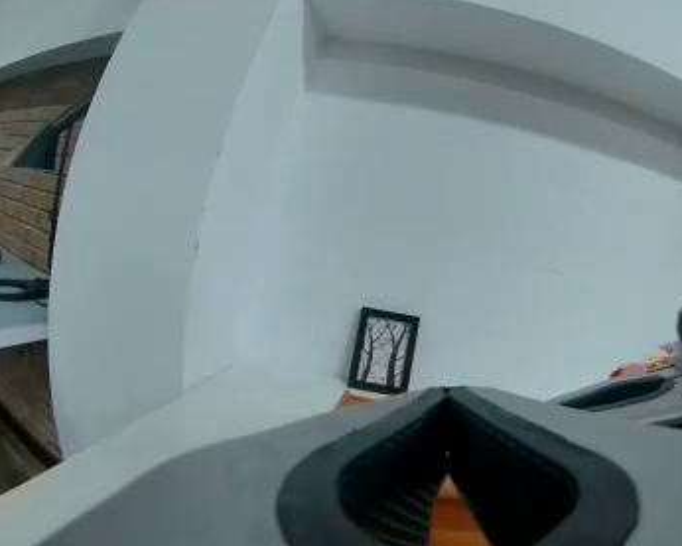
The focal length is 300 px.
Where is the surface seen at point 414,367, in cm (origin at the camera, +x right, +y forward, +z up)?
(13.6, 55.9, -18.7)

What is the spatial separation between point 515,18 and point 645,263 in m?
0.599

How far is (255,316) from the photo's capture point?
24.66 inches

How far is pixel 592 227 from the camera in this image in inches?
18.34

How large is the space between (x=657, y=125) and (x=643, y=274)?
398mm

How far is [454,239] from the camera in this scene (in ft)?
1.765

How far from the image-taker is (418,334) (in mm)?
557

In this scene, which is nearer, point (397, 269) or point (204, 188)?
point (204, 188)

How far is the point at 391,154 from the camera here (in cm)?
56.1

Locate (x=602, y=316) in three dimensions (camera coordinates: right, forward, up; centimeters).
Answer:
(53.6, 46.7, -10.8)

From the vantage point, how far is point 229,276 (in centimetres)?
53.4

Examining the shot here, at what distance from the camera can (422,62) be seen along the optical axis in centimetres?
53.7

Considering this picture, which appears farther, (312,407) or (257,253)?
(257,253)

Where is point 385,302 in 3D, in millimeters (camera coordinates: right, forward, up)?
(83, 572, -58)

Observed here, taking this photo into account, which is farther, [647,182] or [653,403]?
[647,182]

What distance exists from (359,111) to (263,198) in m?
0.262

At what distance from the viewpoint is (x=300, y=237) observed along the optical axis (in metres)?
0.607

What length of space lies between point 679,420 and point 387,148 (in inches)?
23.38

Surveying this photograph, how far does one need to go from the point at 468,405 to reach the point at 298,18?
2.184 ft

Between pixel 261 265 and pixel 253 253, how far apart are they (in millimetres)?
37

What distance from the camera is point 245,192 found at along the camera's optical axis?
0.520 meters
